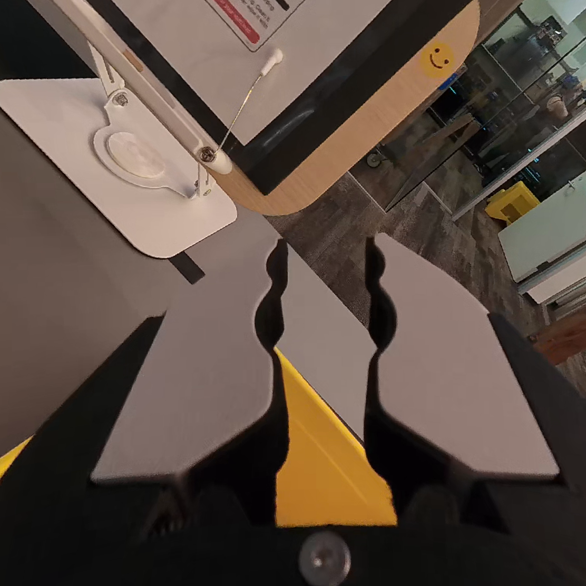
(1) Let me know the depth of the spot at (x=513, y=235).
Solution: 4370 mm or so.
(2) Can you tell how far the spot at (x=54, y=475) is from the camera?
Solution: Its depth is about 69 mm.
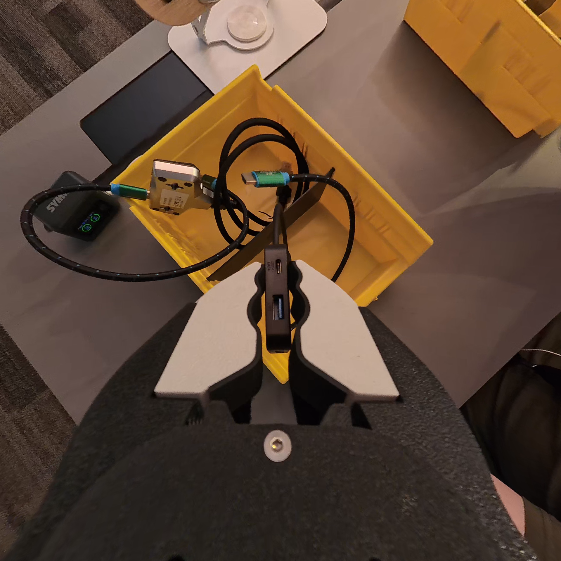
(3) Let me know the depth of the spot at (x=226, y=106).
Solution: 280 mm or so.
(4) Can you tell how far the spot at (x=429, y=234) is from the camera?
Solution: Its depth is about 349 mm.
